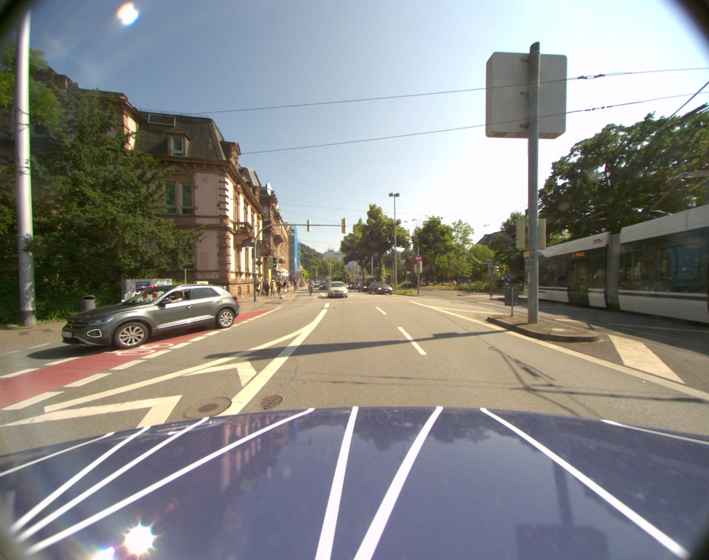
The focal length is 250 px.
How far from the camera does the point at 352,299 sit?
20829mm

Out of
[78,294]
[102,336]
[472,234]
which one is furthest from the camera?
[472,234]

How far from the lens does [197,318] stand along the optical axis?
759 centimetres

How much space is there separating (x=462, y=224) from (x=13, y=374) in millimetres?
77399

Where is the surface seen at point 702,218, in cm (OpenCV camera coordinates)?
(1013, -187, 727)

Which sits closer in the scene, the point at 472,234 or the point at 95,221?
the point at 95,221

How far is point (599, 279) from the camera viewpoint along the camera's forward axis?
11.4 metres

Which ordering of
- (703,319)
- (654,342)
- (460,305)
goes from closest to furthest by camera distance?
(654,342)
(703,319)
(460,305)

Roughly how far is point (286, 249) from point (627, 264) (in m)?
66.3

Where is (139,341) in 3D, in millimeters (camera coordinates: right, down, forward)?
(-5415, 1474, 6231)

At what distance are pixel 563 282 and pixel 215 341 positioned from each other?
21.3 meters

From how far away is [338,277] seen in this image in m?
75.2

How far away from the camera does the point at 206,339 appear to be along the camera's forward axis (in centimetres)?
764

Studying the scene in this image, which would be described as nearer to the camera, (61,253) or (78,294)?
(61,253)

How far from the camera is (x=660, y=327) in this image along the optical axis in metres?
8.71

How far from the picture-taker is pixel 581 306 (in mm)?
12890

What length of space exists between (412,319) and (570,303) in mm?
9750

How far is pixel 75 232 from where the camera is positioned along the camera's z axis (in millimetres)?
11466

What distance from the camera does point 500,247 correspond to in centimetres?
5758

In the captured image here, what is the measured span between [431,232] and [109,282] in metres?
44.1

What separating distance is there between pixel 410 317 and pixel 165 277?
16.9 metres

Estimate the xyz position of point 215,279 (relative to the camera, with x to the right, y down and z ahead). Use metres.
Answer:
(-10.60, -0.28, 18.83)

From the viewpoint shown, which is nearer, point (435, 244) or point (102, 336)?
point (102, 336)
